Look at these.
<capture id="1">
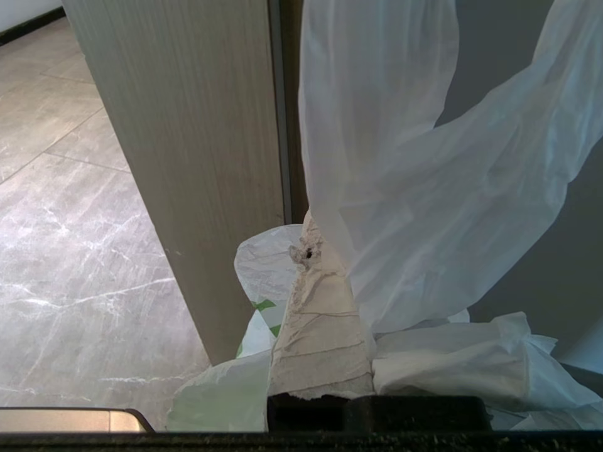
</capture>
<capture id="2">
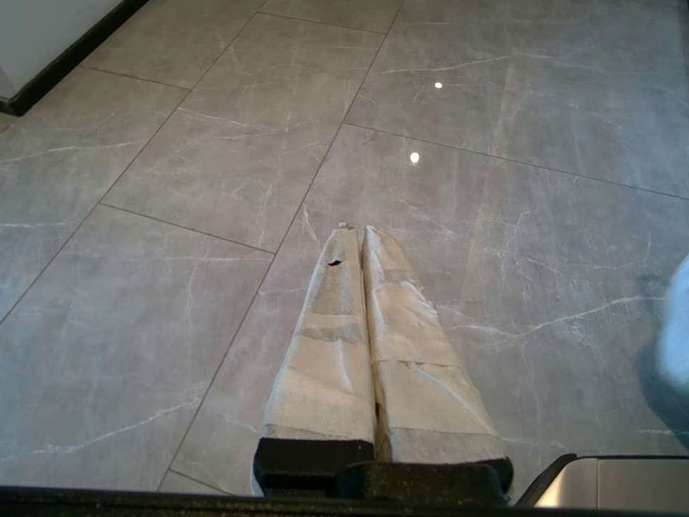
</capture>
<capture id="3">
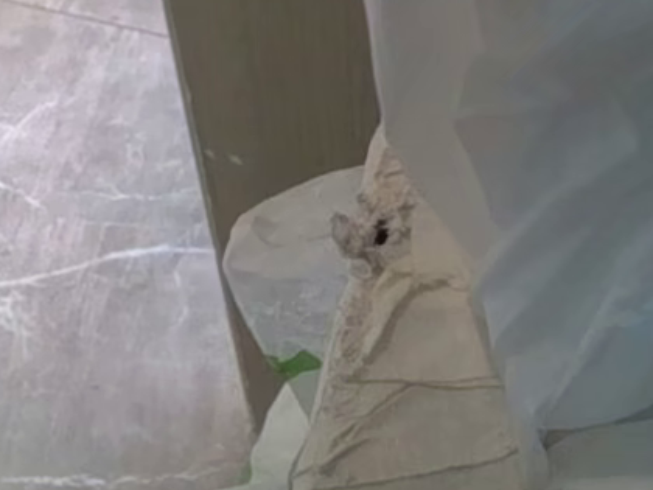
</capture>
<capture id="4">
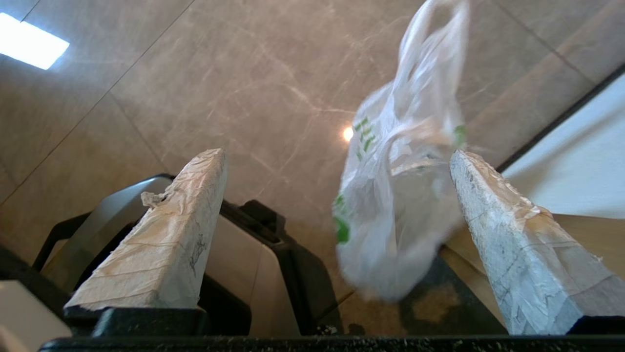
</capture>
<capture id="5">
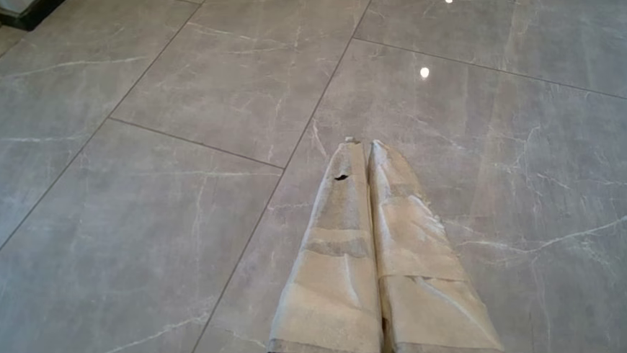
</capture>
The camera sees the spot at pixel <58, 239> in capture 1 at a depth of 104.1 cm.
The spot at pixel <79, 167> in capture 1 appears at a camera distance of 124.5 cm.
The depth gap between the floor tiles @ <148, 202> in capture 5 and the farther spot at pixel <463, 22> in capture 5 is 27.6 cm.
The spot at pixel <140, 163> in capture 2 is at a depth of 105.4 cm.
